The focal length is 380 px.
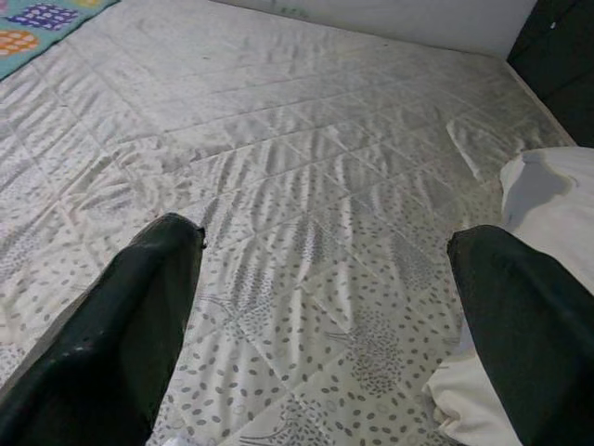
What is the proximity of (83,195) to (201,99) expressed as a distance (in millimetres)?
325

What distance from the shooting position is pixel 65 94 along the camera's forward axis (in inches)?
27.21

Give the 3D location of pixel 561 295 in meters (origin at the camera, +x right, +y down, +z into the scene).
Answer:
(0.046, 0.013, 0.066)

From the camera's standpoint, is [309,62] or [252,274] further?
[309,62]

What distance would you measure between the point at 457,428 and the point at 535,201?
327mm

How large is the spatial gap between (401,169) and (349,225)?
20.1 cm

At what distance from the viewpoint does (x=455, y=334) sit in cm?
45.8

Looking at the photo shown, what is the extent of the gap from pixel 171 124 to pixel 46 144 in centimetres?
19.3

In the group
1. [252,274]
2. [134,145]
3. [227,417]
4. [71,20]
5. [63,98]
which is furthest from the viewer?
[71,20]

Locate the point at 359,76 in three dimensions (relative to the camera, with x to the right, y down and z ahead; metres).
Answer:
(0.158, -0.364, 0.957)

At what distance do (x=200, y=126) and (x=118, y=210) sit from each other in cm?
24.1

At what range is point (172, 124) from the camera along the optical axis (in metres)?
0.673

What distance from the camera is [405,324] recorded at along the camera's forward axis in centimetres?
45.6

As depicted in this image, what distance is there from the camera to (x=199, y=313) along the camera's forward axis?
0.420 metres

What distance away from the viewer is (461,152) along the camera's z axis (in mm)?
779

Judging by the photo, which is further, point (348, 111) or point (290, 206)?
point (348, 111)

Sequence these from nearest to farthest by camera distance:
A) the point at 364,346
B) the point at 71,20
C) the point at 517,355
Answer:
the point at 517,355 < the point at 364,346 < the point at 71,20

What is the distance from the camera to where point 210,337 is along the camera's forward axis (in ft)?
1.324

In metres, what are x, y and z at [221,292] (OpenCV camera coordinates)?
(-0.089, 0.084, 0.445)

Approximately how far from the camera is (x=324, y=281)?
0.482m

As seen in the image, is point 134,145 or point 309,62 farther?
point 309,62

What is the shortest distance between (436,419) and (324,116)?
583mm

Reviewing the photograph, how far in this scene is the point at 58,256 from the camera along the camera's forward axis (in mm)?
446
